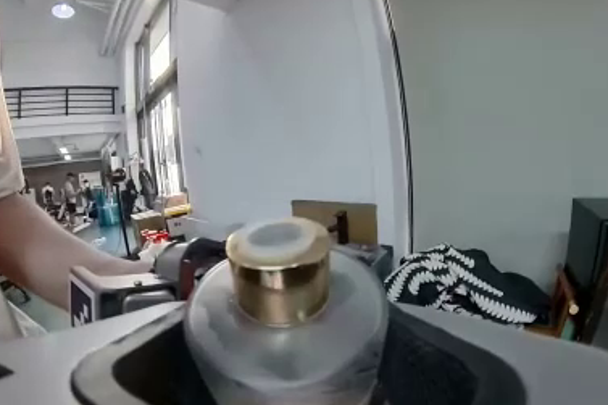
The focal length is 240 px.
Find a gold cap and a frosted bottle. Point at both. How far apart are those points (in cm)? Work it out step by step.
Gold cap: pixel (281, 273), depth ≈ 5.9 cm
Frosted bottle: pixel (289, 352), depth ≈ 6.3 cm
Difference across the image ≈ 2.6 cm
Depth difference = 6.3 - 5.9 = 0.4 cm
Total distance = √(difference across the image² + depth difference²) = √(2.6² + 0.4²) = 2.6 cm
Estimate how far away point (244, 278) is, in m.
0.063
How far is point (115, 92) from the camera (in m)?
5.834
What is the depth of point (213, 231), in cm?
229.0
